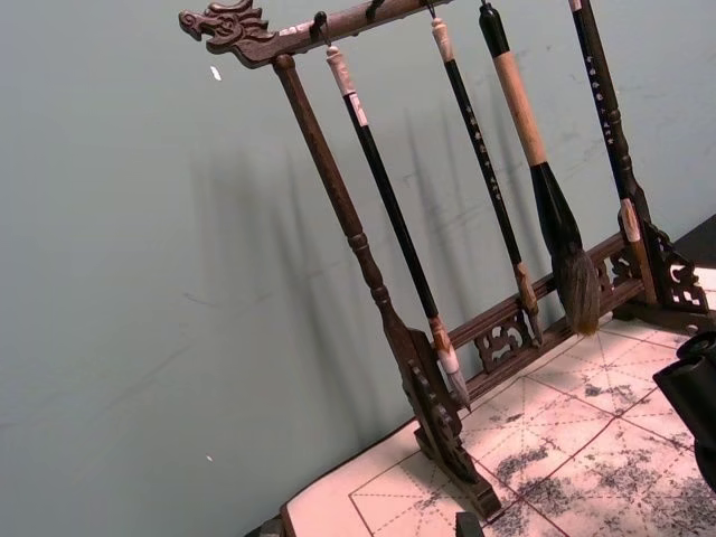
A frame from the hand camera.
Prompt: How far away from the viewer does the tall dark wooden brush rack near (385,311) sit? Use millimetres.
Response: approx. 266mm

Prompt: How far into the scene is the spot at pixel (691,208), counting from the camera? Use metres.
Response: approx. 0.519m

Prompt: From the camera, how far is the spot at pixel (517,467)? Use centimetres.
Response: approx. 26.6cm

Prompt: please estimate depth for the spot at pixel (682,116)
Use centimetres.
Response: approx. 50.2cm

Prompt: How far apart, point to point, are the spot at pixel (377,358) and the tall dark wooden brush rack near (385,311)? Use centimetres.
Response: approx. 14.4cm

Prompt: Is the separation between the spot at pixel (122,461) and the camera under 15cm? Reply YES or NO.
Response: NO

